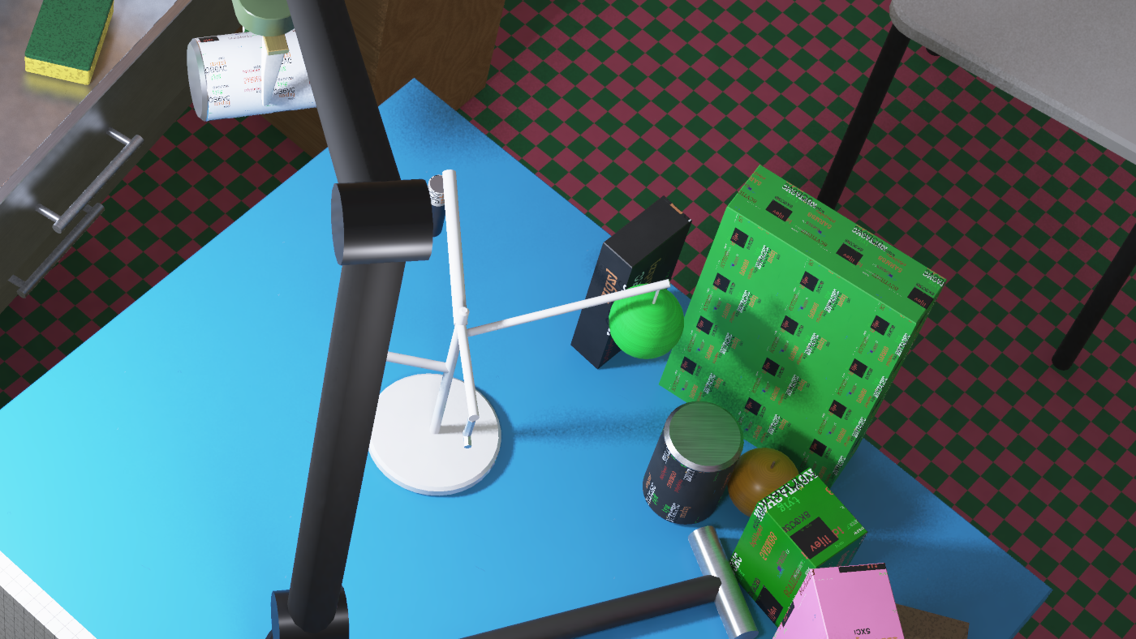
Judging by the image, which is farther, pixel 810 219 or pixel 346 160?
pixel 810 219

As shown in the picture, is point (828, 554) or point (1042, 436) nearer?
point (828, 554)

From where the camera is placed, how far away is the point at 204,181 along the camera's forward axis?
3387mm

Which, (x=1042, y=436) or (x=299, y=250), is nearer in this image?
(x=299, y=250)

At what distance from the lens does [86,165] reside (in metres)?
2.535

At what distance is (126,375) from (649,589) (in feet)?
1.713

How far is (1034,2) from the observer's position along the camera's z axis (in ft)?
10.433

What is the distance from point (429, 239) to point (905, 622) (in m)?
0.854

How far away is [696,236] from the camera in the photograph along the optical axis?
3.474 metres

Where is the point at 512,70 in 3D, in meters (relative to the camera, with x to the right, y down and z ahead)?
(-0.077, -0.347, 3.573)

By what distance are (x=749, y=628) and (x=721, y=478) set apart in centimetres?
13.7

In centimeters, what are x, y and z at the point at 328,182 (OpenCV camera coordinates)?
(-23.6, -13.6, 253.1)

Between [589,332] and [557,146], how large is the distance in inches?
43.61

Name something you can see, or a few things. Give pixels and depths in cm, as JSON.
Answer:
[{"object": "can", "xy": [692, 462], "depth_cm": 230.0}, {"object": "ball", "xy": [647, 323], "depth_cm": 223.4}]

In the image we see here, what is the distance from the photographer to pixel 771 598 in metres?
2.332

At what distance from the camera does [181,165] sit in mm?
3395

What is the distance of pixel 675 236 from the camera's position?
235.3 cm

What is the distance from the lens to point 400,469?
235.6cm
